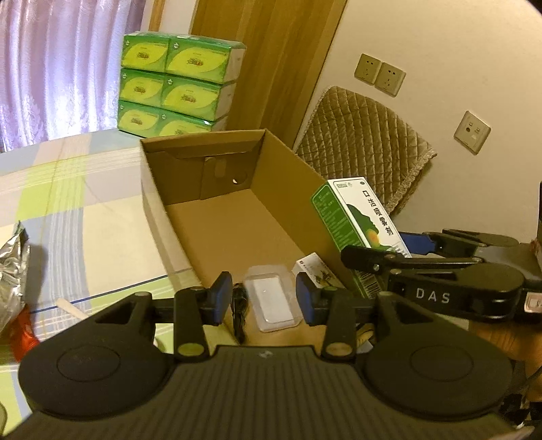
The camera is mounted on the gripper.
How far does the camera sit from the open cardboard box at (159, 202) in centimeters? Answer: 22.8 cm
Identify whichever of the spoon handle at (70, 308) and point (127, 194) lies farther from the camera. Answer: point (127, 194)
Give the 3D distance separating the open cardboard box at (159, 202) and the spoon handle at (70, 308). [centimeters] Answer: 18.5 cm
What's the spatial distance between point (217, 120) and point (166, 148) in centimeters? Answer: 20.1 cm
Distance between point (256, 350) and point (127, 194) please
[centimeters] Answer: 41.5 cm
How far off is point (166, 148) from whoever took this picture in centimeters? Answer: 32.6 cm
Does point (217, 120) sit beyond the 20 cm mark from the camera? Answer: yes
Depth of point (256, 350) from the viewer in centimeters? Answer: 6.1 cm
